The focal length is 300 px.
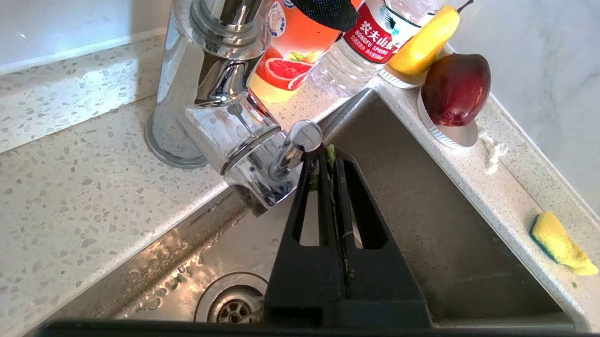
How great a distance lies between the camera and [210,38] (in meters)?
0.141

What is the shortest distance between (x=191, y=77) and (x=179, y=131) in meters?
0.048

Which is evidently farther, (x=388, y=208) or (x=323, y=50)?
(x=388, y=208)

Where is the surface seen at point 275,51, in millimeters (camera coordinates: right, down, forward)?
(-21, -91, 233)

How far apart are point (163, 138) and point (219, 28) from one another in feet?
0.307

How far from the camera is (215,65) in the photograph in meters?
0.149

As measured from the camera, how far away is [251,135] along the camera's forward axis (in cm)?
17.1

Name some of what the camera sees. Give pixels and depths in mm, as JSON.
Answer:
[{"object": "chrome tap", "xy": [220, 108], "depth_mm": 171}, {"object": "sponge", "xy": [560, 243], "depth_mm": 407}]

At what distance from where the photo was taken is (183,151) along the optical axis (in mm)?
210

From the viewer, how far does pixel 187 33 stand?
139 mm

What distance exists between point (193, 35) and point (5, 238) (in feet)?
0.474

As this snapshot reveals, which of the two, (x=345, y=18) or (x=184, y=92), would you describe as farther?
(x=345, y=18)

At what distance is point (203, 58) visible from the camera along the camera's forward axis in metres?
0.146

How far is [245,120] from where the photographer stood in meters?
0.173

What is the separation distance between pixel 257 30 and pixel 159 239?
147mm

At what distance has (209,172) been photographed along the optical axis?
0.225 metres

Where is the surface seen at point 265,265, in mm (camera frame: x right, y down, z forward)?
(-58, 154, 479)

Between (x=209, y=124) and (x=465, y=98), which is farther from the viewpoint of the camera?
(x=465, y=98)
